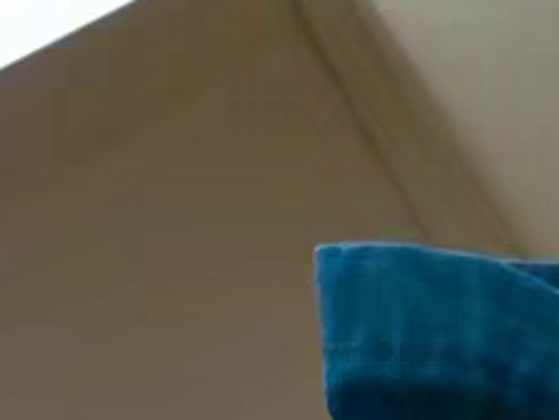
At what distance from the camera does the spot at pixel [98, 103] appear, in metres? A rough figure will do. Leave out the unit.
1.01
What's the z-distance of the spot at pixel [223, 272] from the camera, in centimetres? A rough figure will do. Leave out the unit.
105
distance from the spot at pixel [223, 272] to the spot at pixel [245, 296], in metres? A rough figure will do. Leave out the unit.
0.04
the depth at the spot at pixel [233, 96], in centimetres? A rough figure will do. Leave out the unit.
103
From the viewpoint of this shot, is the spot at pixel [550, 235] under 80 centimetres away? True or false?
false
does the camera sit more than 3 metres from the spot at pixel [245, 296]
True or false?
false
